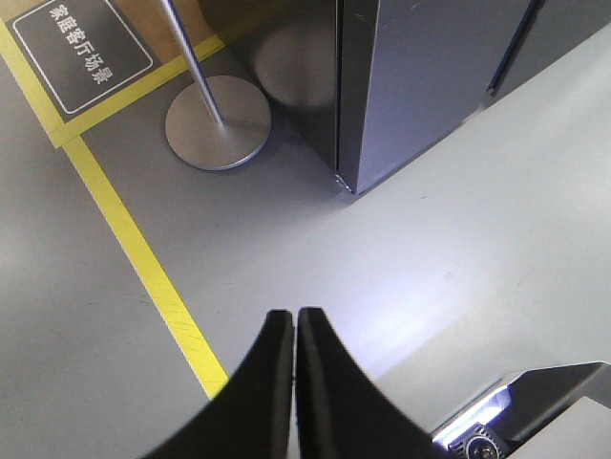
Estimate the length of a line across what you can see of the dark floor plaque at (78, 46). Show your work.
Actual span ~ 27.8 cm
Endpoints: (37, 72), (123, 19)
Span in the image = sqrt((123 - 37)**2 + (72 - 19)**2) = 101 px
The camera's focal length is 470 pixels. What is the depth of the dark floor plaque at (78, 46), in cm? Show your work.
Depth = focal length * actual span / span in the image = 470 * 27.8 / 101 = 129.4 cm
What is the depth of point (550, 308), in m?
1.00
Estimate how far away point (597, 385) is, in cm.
79.2
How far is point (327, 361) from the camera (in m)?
0.08
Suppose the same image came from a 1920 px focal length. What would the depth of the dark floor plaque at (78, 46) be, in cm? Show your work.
Depth = focal length * actual span / span in the image = 1920 * 27.8 / 101 = 528.5 cm
